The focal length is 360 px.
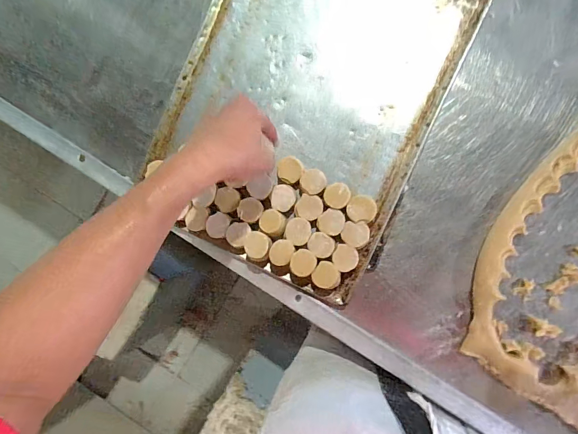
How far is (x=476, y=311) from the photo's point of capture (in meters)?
0.43

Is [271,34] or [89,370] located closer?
[271,34]

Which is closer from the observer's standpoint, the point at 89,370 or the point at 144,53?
the point at 144,53

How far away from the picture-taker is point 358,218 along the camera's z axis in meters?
0.44

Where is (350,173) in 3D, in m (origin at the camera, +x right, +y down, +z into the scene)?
(0.080, -0.056, 0.463)

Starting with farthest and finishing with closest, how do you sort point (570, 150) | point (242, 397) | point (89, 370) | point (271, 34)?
point (89, 370) → point (242, 397) → point (271, 34) → point (570, 150)

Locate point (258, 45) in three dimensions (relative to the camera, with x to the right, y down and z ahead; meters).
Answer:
(-0.042, -0.233, 0.483)

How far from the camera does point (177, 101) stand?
49.0 centimetres

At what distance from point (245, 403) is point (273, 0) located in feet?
2.15

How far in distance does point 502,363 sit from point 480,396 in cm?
5.5

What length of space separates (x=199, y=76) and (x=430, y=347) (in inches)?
18.65

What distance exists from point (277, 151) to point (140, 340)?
1166 millimetres

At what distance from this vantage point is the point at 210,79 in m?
0.48

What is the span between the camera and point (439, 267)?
45.1 cm

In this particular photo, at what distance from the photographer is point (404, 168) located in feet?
1.47

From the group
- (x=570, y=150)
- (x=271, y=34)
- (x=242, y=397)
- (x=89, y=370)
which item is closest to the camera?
(x=570, y=150)

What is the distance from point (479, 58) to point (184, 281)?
1.25m

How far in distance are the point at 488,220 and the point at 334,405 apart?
0.29m

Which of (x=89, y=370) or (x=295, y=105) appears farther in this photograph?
(x=89, y=370)

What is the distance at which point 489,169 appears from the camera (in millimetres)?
444

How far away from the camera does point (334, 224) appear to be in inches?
17.56

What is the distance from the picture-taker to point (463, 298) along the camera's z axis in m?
0.45

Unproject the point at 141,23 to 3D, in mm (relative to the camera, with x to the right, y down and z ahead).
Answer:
(-213, -279, 512)
